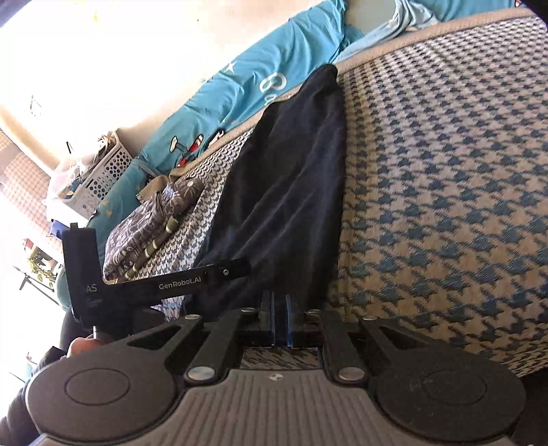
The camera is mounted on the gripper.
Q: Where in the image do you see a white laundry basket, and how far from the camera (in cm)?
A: (99,178), 78.5 cm
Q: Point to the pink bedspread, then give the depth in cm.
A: not in the image
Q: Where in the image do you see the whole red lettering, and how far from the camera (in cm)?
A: not in this picture
